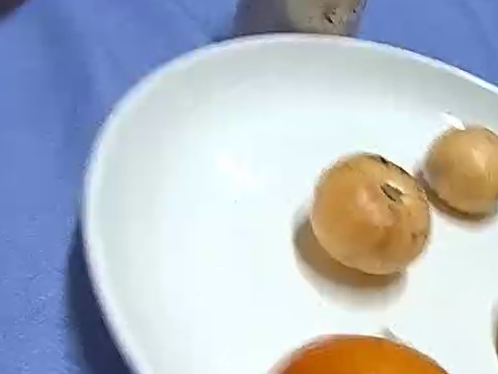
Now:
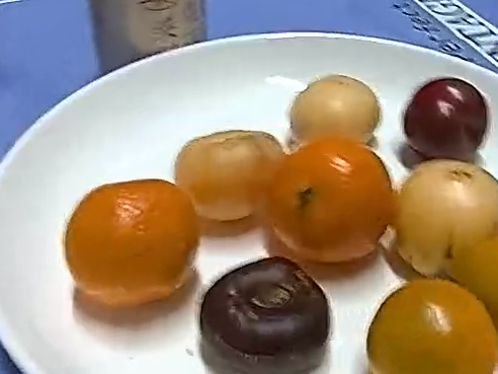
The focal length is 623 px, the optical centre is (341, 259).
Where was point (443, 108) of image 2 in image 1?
out of view
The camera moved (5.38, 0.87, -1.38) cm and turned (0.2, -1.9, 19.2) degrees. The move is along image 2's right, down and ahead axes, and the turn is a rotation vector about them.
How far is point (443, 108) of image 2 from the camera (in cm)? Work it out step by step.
Same point in image 1: out of view, so can't triangulate
Depth by eye ≈ 26.4 cm
